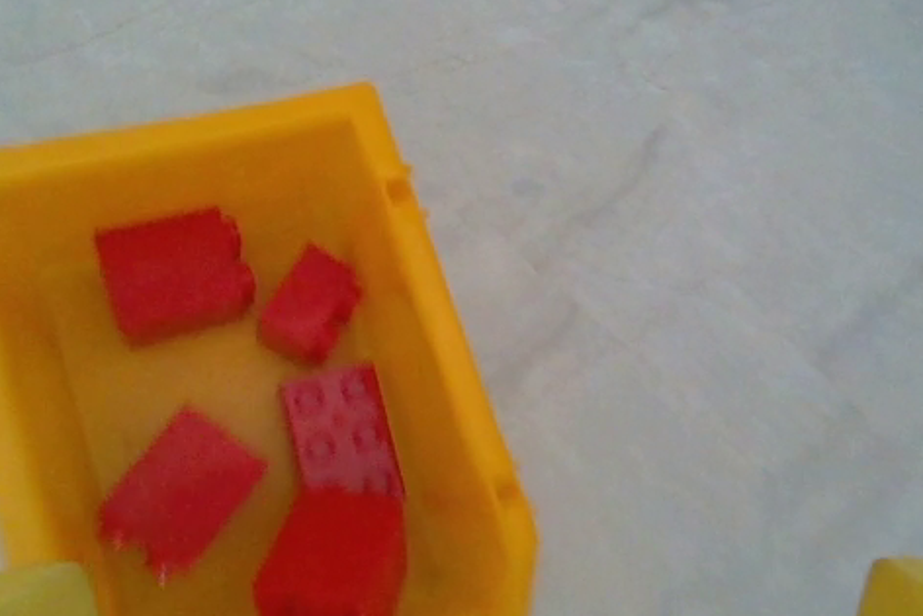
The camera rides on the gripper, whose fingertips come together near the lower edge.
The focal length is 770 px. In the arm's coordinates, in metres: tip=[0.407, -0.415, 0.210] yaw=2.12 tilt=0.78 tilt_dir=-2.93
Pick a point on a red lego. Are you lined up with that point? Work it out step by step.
Red lego: at (327, 587)
Going straight down, the gripper lands at: (331, 562)
Offset right in the image ≈ -0.001 m
Offset up in the image ≈ -0.007 m
Image right, in the arm's axes = (cos(yaw), sin(yaw)) = (cos(2.12), sin(2.12)) = (-0.522, 0.853)
Image up, in the arm's axes = (-sin(yaw), cos(yaw)) = (-0.853, -0.522)
Move = offset right * image right + offset up * image up = -0.001 * (-0.522, 0.853) + (-0.007) * (-0.853, -0.522) = (0.006, 0.003) m
New position = tip + move = (0.407, -0.415) + (0.006, 0.003) = (0.413, -0.412) m
Length of the move = sqrt(0.006^2 + 0.003^2) = 0.007 m
Lined up (within 0.02 m)? 0.007 < 0.02, so yes
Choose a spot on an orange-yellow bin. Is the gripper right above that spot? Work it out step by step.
Orange-yellow bin: at (65, 401)
Going straight down, the gripper lands at: (331, 562)
Offset right in the image ≈ -0.077 m
Offset up in the image ≈ 0.047 m
Image right, in the arm's axes = (cos(yaw), sin(yaw)) = (cos(2.12), sin(2.12)) = (-0.522, 0.853)
Image up, in the arm's axes = (-sin(yaw), cos(yaw)) = (-0.853, -0.522)
Move = offset right * image right + offset up * image up = -0.077 * (-0.522, 0.853) + 0.047 * (-0.853, -0.522) = (0.000, -0.090) m
New position = tip + move = (0.407, -0.415) + (0.000, -0.090) = (0.407, -0.505) m
Length of the move = sqrt(0.000^2 + (-0.090)^2) = 0.090 m
Lined up (within 0.02 m)? 0.090 >= 0.02, so no
